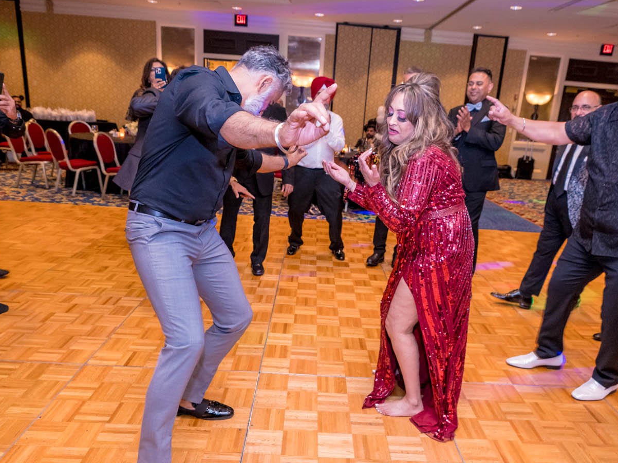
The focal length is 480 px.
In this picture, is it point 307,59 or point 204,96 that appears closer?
point 204,96

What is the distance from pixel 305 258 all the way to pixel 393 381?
93.8 inches

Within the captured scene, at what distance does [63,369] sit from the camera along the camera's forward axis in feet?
8.28

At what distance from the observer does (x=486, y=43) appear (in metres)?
12.0

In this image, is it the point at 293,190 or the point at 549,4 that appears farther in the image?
the point at 549,4

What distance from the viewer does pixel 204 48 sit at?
40.3 feet

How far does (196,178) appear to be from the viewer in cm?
161

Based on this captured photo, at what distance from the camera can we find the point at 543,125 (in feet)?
8.23

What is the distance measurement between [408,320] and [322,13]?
395 inches

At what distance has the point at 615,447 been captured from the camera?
2.12m

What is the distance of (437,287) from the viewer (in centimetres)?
200

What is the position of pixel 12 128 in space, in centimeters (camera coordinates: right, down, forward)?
(-178, -62, 300)

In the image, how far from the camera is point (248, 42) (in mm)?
12141

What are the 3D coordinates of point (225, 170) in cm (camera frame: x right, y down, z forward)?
(-29, -22, 174)

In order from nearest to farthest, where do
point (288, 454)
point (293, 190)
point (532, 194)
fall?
1. point (288, 454)
2. point (293, 190)
3. point (532, 194)

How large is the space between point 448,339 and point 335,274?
223 centimetres

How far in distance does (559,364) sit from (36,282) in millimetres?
3646

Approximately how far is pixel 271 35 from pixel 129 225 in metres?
11.5

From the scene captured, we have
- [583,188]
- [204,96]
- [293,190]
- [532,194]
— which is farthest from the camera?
[532,194]

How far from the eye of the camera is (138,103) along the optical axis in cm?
347

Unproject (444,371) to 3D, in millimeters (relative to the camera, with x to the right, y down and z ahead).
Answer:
(590, 611, 2059)

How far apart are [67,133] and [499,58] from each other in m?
10.1

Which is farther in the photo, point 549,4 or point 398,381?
point 549,4
